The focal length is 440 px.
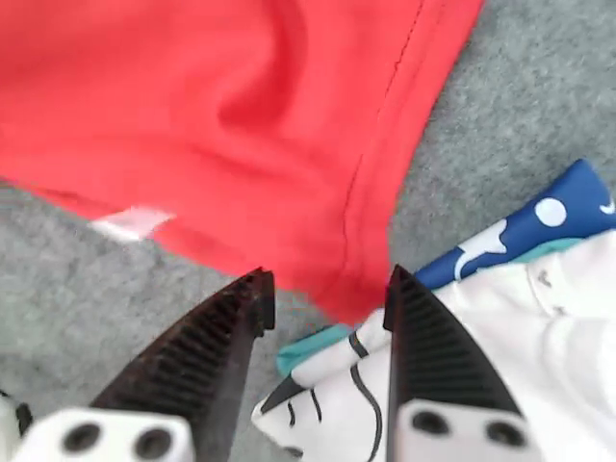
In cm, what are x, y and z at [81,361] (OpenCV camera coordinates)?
(-11.6, 7.1, 23.0)

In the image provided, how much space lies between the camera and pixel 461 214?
0.192 m

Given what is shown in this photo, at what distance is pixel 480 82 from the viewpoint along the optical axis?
16.8cm

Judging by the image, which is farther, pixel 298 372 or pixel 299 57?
pixel 298 372

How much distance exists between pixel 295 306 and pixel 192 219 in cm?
7.0

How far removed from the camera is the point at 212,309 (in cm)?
11.5

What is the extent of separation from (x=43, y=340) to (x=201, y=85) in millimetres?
159

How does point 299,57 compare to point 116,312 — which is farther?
point 116,312

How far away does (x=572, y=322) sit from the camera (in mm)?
131

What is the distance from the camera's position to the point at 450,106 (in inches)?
6.76

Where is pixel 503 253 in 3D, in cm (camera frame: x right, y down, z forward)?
(8.3, 1.2, 18.1)

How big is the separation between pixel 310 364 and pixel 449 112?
12.4 centimetres

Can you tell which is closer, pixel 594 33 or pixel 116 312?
pixel 594 33

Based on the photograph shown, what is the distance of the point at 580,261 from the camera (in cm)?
14.1

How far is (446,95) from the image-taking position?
0.558 feet

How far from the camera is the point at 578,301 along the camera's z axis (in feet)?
0.446

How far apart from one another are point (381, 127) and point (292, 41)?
45 millimetres
